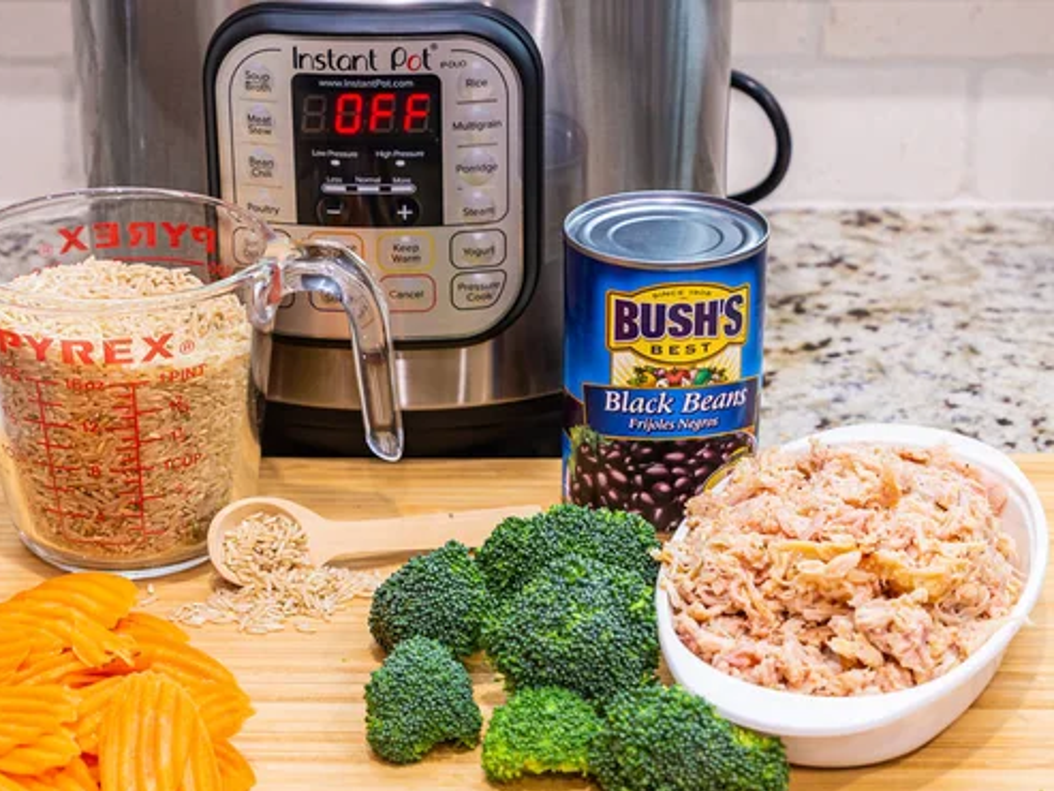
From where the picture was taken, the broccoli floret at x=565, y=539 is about 96 cm away.
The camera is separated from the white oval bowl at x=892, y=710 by 87 cm.
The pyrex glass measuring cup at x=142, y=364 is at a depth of 97 cm.
